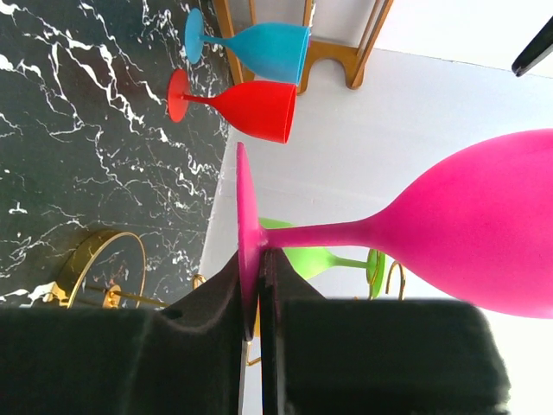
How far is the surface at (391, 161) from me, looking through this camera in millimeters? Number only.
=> 834
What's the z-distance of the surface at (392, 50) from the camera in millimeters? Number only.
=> 850
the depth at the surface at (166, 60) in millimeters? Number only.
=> 429
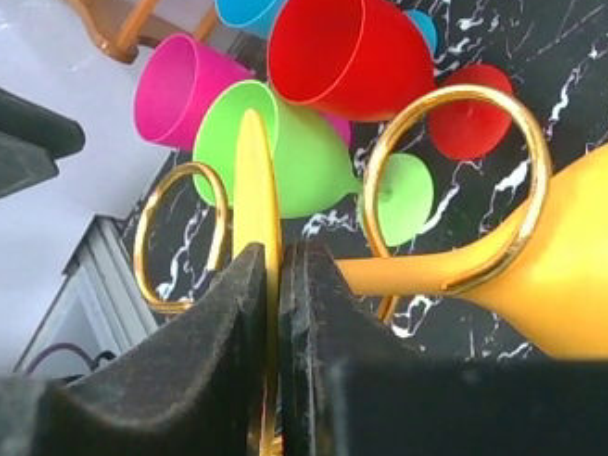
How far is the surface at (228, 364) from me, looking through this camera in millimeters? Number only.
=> 92
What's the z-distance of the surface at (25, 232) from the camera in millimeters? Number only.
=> 867
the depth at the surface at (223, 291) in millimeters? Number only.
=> 111
